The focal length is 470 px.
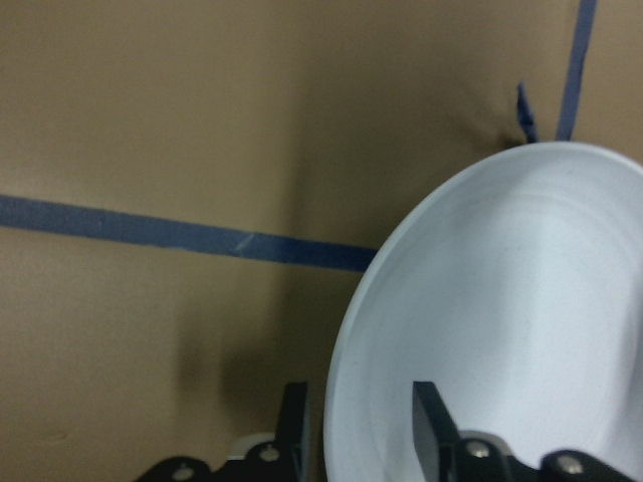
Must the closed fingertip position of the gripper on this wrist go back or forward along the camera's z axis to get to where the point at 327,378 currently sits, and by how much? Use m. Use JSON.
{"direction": "forward", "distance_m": 0.025}

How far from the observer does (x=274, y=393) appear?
17.9 cm

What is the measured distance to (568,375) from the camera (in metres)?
0.22

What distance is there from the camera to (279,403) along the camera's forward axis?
18.0cm

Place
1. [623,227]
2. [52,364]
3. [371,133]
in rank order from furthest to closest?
[623,227]
[371,133]
[52,364]

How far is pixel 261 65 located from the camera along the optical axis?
16.9 cm

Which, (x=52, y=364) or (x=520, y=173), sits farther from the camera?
(x=520, y=173)

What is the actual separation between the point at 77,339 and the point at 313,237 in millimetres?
89

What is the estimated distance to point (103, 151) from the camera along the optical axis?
6.10 inches

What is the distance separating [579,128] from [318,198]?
131 millimetres

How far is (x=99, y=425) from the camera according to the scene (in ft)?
0.53

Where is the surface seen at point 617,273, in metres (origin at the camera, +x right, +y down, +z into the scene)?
(0.143, 0.015, 0.227)

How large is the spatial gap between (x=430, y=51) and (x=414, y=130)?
0.03 metres

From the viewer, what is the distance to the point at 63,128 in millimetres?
151

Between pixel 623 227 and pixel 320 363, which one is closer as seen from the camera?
pixel 320 363

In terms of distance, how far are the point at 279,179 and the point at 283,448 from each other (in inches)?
3.75

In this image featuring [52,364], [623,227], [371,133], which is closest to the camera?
[52,364]

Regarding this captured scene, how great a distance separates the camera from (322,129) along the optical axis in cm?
17.8

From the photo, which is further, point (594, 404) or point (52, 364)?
point (594, 404)

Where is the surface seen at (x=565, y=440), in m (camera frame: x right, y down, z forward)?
(0.116, 0.095, 0.224)

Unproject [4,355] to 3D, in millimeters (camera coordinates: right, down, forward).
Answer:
(-103, 37, 150)

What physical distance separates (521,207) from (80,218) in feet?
0.57

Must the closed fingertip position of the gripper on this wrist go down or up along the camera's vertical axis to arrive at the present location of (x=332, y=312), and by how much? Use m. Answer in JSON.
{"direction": "up", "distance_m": 0.030}

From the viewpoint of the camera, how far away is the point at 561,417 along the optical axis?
0.22m

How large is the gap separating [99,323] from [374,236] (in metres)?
0.10

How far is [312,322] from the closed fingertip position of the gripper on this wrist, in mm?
38

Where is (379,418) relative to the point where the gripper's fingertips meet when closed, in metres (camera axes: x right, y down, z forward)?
(0.010, 0.014, 0.029)
